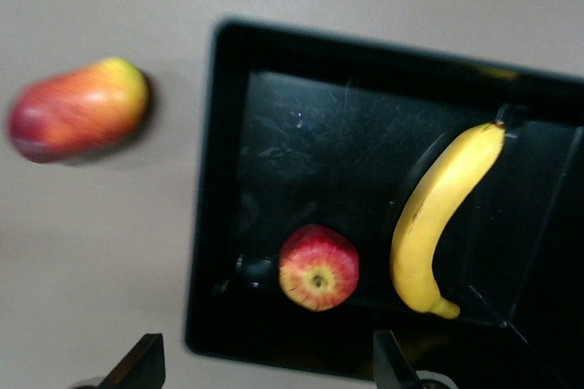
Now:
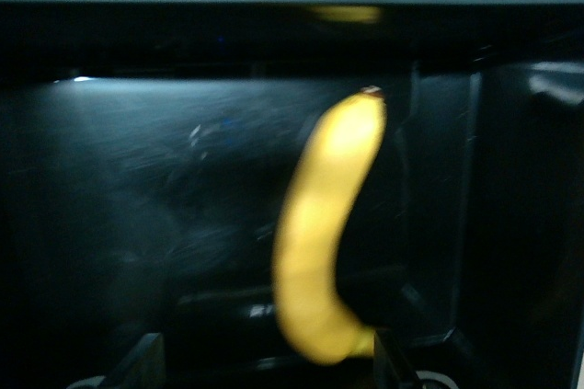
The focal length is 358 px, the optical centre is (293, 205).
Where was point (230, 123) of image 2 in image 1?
[391, 125]
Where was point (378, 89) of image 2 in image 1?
[502, 123]
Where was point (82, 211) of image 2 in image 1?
[278, 162]
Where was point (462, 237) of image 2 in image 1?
[536, 248]
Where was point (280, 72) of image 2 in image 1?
[435, 98]
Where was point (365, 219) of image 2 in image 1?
[465, 215]
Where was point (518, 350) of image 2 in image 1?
[565, 337]
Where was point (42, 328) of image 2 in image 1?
[229, 234]
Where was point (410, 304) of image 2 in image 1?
[481, 290]
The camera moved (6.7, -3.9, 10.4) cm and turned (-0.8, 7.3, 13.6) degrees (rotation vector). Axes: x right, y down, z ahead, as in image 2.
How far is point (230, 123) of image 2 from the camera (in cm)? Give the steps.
In image 1: (391, 125)
Lens distortion: small
Corrected for the turn = (391, 125) rotated by (0.8, -7.3, -13.6) degrees = (323, 107)
Parallax in x = 323 - 230 = 93 px
Pixels from centre = 323 - 293 = 30 px
Depth = (focal length · move right - pixels from centre · move ahead) / parallax = (358 · 6.7 - 30 · 10.4) / 93 = (2398.6 - 312) / 93 = 2086.6 / 93 = 22.4 cm
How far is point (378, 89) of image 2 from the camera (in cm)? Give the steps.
In image 1: (502, 123)
Lens distortion: small
Corrected for the turn = (502, 123) rotated by (0.8, -7.3, -13.6) degrees = (422, 84)
Parallax in x = 422 - 378 = 44 px
Pixels from centre = 422 - 293 = 129 px
Depth = (focal length · move right - pixels from centre · move ahead) / parallax = (358 · 6.7 - 129 · 10.4) / 44 = (2398.6 - 1341.6) / 44 = 1057 / 44 = 24.0 cm
